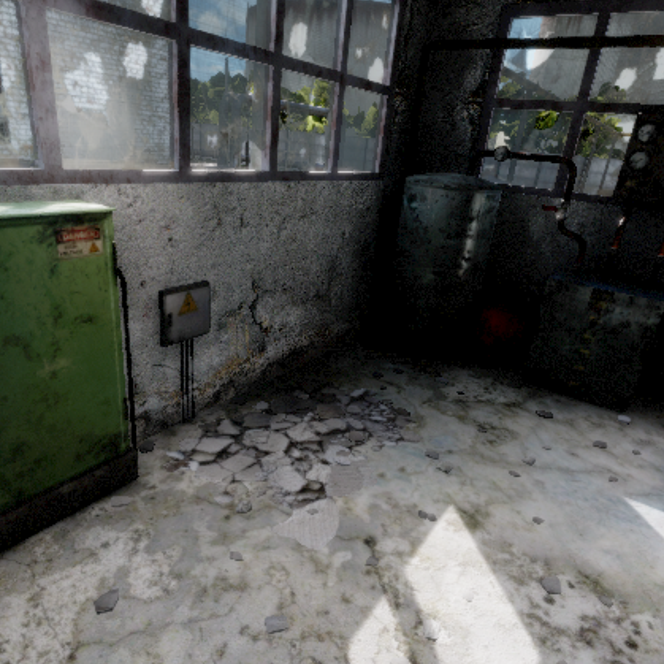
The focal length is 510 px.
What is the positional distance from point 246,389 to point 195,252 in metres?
2.07

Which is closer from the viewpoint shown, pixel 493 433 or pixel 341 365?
pixel 493 433

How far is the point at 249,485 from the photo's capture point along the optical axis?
477 cm

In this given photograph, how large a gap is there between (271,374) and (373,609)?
386 centimetres

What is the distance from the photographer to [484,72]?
26.2 ft

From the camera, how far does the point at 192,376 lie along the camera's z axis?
5.62m

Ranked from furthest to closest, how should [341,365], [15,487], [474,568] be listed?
[341,365]
[474,568]
[15,487]

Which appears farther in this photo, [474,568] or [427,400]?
[427,400]

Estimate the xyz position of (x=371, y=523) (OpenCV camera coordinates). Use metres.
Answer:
(0.35, 1.73, 4.45)

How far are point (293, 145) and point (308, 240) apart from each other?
4511cm

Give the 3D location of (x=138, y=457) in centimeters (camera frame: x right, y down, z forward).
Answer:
(-197, 128, 502)

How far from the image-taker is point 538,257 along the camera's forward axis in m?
8.16

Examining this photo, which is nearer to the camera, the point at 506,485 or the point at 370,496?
the point at 370,496

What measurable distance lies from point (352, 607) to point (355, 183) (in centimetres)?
572

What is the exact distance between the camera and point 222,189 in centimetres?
536

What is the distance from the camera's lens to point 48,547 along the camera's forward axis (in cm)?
381

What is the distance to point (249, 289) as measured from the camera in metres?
6.13

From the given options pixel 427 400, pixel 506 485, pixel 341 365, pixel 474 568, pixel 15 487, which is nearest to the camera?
pixel 15 487

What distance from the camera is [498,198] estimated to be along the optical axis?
24.8 feet

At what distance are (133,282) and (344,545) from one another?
9.96 ft

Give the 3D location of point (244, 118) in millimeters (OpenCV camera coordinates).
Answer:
(-9264, -22281, 54572)

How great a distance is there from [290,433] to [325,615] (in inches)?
90.6

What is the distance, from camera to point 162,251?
4906 mm
